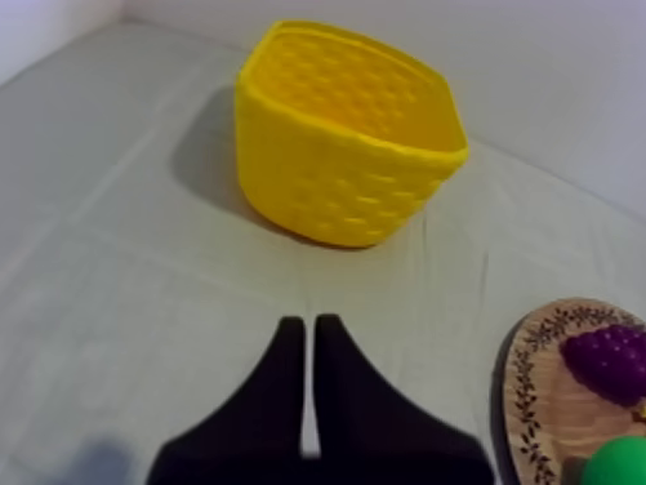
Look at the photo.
Q1. Suppose the picture is rotated 270 degrees counterclockwise. Is the wooden board near x=562, y=422 then in the top or bottom half?
A1. Bottom

Q2. If the robot was trying to centre the wooden board near x=562, y=422, did its aim overshoot to the right?
A2. No

